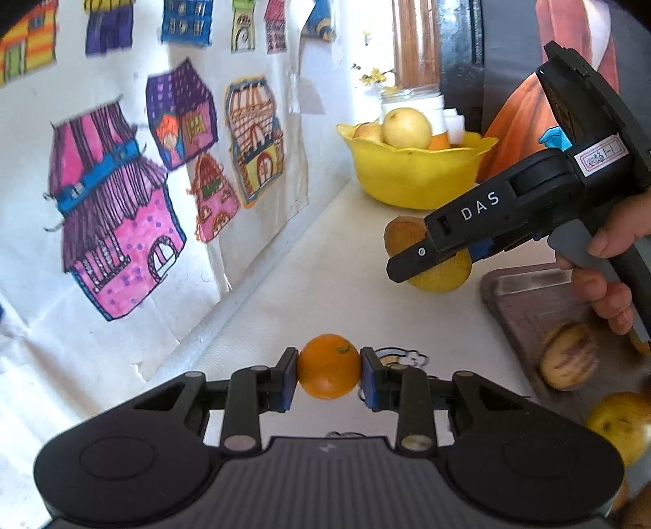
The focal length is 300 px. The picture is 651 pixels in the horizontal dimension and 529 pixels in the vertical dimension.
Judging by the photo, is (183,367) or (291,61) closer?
(183,367)

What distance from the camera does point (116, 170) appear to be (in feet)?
0.376

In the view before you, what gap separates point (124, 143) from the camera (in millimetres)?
114

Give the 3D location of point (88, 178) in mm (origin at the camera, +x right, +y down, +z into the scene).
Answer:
(-111, -48, 101)

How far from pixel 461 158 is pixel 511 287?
15.5 cm

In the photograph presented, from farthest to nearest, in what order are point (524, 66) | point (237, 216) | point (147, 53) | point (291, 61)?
point (524, 66)
point (291, 61)
point (237, 216)
point (147, 53)

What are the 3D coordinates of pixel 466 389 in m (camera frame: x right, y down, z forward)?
(0.042, 0.033, 0.081)

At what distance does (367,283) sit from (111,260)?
0.208 meters

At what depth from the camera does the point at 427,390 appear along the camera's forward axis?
0.083 meters

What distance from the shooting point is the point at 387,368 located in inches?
4.17

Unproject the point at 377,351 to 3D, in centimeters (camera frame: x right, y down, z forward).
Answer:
(3.6, 5.0, 21.1)

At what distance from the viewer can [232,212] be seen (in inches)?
8.10

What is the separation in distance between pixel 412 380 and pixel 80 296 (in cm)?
14.9

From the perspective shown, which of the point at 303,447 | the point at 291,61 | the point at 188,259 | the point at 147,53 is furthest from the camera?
the point at 291,61

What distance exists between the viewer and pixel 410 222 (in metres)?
0.211

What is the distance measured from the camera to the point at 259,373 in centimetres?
10.0

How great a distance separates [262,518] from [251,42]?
276 mm

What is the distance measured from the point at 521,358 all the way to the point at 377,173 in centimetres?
26.2

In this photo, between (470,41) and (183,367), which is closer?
(183,367)

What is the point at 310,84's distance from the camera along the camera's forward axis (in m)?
0.299

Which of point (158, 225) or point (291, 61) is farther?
point (291, 61)

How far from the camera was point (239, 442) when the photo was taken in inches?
2.34

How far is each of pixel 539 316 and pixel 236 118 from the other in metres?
0.297
